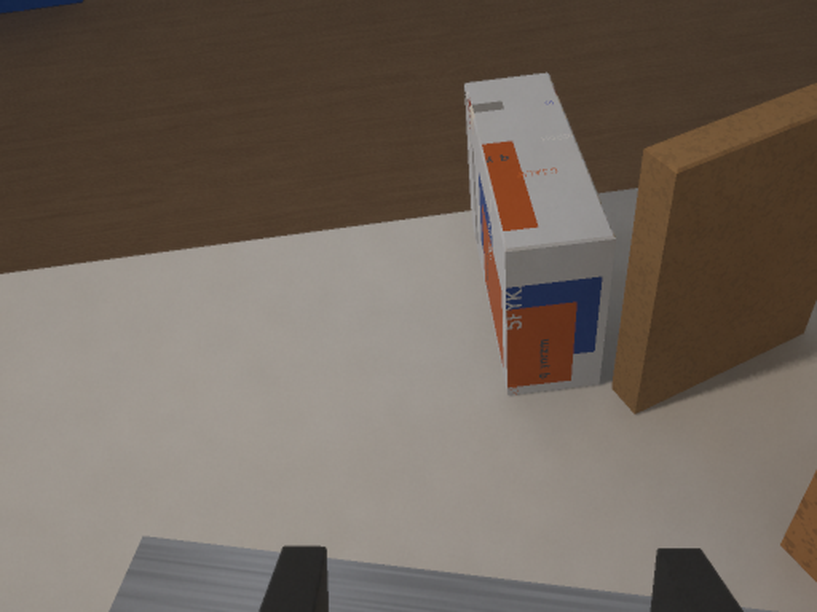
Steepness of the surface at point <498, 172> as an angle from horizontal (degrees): 1
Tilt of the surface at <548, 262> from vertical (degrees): 0
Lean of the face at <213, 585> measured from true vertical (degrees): 90
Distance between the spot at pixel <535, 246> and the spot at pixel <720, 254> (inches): 2.2
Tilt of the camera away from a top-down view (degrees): 45
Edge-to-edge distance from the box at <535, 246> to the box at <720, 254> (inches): 0.2
